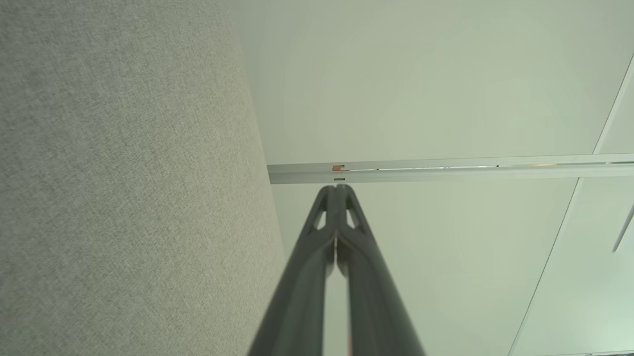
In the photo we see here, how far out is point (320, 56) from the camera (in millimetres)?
686

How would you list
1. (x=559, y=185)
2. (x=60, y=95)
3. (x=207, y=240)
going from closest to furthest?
(x=60, y=95) → (x=207, y=240) → (x=559, y=185)

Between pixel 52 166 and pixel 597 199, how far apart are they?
46.19 inches

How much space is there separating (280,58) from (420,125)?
407 mm

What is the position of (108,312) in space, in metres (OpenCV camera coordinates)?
(-0.131, 0.085, 0.172)

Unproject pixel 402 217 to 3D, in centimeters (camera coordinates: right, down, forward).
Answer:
(27.7, 12.7, 89.2)

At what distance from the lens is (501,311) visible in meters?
1.027

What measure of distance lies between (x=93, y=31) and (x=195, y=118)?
0.346ft

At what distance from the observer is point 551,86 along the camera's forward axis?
0.660 m

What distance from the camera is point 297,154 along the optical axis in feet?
2.715

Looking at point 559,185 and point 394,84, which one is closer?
point 394,84

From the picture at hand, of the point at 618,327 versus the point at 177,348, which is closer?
the point at 177,348

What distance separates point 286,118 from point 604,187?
951mm

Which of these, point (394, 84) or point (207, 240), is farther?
point (394, 84)

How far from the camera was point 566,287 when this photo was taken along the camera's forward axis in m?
0.933

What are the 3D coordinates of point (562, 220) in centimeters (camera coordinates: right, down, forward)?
(76.9, 13.2, 82.1)

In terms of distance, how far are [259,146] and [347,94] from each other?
377mm

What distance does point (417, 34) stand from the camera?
25.19 inches

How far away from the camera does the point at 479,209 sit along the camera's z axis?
842mm

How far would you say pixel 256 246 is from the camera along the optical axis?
0.403m

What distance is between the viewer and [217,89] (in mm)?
304

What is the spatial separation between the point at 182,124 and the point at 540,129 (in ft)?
2.831

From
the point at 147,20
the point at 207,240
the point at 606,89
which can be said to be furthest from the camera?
the point at 606,89
